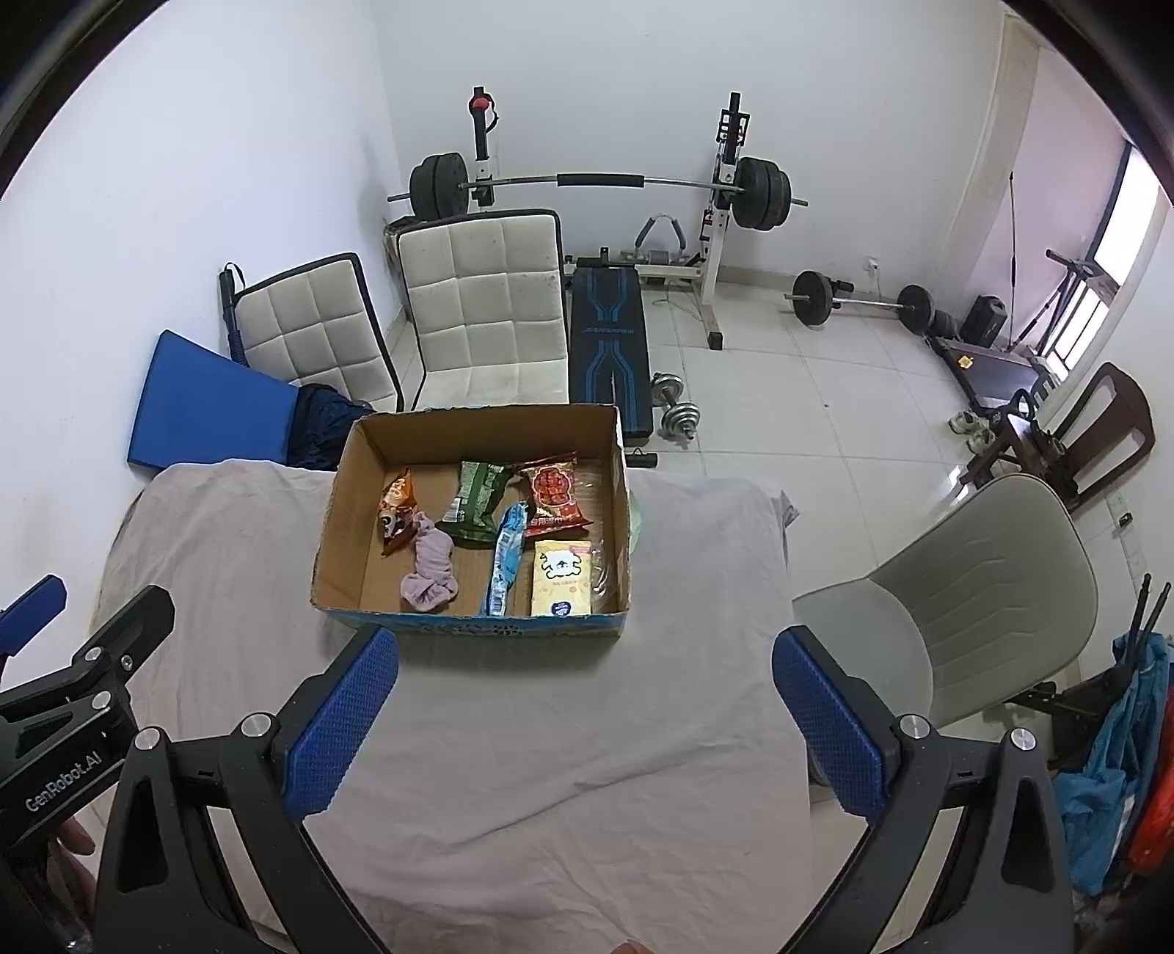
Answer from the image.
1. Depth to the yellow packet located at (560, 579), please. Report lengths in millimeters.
477 mm
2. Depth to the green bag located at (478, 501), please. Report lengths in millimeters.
531 mm
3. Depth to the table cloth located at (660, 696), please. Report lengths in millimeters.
458 mm
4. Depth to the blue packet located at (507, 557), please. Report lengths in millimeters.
517 mm
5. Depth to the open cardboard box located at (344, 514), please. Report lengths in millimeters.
487 mm
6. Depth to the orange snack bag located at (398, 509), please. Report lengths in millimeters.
519 mm
